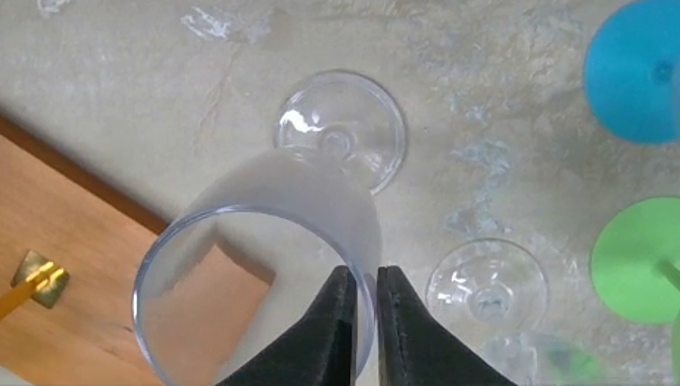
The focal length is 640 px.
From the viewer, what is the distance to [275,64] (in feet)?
1.103

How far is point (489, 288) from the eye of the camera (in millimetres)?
357

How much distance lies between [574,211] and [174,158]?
22.0cm

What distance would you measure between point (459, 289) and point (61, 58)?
24.8 centimetres

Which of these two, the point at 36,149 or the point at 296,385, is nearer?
the point at 296,385

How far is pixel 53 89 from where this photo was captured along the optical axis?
0.347 m

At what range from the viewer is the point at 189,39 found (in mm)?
336

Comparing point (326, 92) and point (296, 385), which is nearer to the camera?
point (296, 385)

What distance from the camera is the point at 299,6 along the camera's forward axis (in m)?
0.328

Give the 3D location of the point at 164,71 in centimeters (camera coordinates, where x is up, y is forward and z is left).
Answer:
(6.3, 34.1, 9.1)

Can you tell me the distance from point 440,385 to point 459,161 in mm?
271

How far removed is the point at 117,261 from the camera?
13.65 inches

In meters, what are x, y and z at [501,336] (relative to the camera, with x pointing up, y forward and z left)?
(-0.083, 0.364, -0.094)

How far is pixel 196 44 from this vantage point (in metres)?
0.336

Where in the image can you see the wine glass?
(230, 237)

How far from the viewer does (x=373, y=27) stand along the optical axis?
32.8cm

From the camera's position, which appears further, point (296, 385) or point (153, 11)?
point (153, 11)

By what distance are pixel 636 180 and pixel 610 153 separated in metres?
0.021
